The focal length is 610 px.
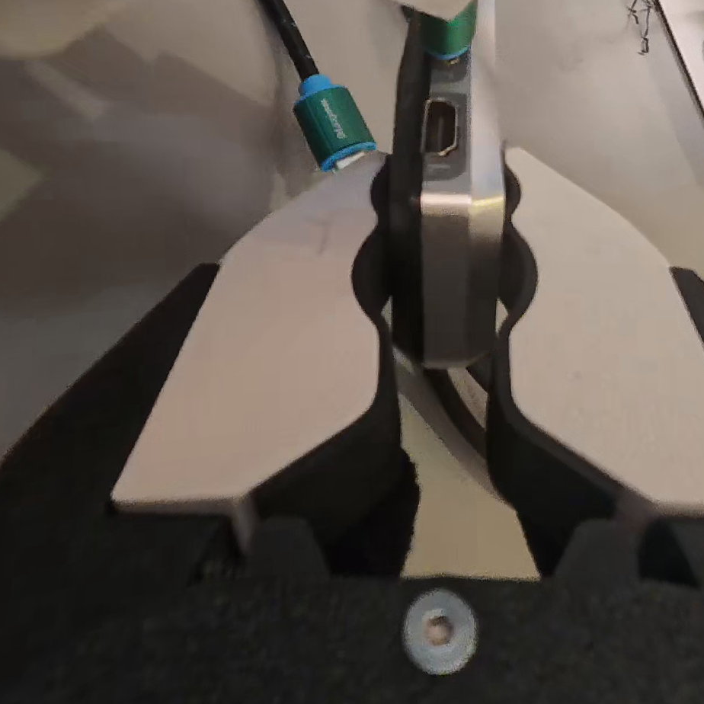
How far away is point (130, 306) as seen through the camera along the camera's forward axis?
0.172m

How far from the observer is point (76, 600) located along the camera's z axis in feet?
0.216

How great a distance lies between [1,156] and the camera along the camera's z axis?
159mm

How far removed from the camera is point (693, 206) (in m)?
0.366

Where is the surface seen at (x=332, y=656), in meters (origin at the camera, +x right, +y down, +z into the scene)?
(-0.001, 0.022, 0.055)

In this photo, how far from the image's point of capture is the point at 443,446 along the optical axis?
0.724ft

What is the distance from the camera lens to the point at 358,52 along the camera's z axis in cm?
22.6

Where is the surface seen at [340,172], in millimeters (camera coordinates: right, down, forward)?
(-2, -35, 113)

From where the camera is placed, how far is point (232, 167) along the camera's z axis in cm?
19.1

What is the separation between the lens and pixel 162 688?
0.183 feet

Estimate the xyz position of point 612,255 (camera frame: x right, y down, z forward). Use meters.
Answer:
(0.041, -0.015, 0.090)

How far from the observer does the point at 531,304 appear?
85 millimetres
